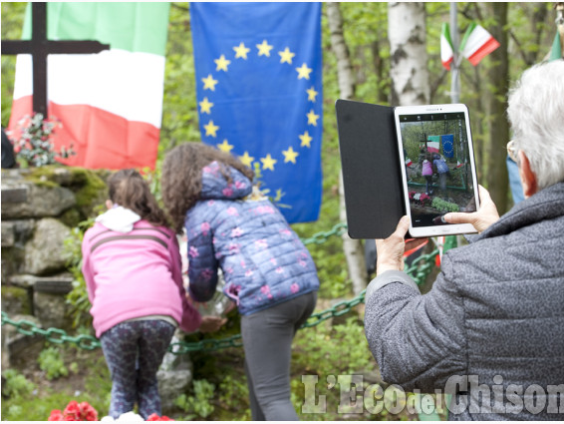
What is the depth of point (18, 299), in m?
5.262
